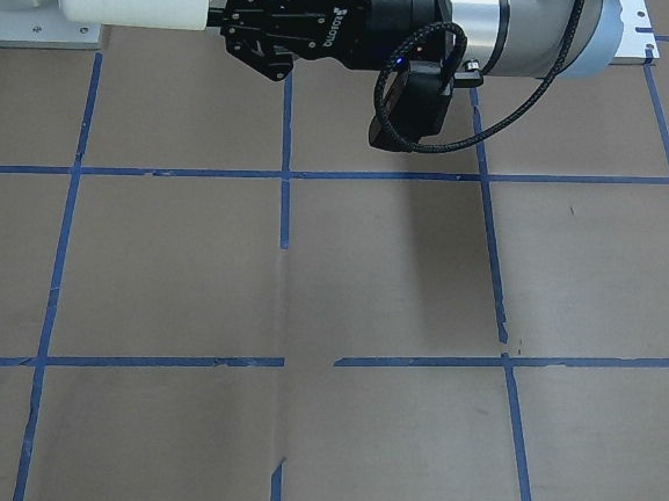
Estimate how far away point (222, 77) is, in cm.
103.6
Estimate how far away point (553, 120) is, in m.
1.033
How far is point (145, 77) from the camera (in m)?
1.034
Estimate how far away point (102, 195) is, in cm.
94.4
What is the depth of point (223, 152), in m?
0.982
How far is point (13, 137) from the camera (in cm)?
98.2
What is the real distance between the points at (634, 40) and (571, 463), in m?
0.585
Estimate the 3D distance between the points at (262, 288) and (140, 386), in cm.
16.6
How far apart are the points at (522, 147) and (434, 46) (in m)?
0.457
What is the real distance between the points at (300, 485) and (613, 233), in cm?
46.3
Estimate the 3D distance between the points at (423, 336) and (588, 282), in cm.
20.2
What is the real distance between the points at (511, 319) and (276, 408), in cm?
27.5
